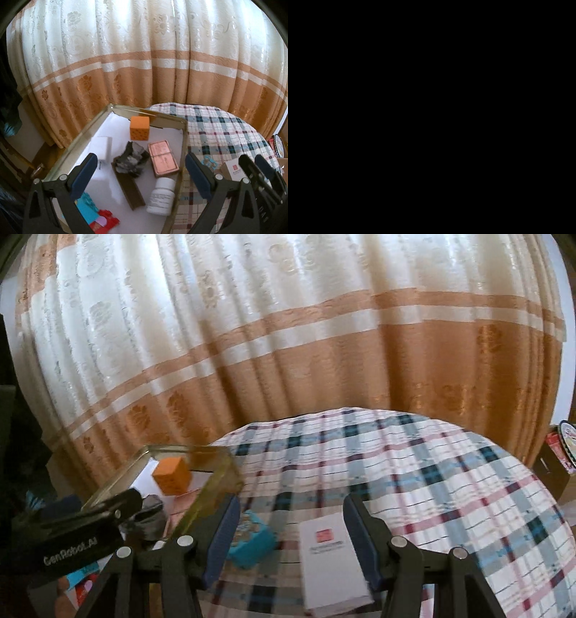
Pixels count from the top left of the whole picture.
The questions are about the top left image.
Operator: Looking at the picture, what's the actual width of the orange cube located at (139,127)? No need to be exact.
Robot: 4 centimetres.
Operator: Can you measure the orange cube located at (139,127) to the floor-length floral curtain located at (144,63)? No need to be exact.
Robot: 24 centimetres.
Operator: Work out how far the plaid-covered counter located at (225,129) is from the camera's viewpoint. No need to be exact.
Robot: 25 centimetres.
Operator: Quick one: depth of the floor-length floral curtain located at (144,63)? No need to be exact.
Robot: 34 centimetres.
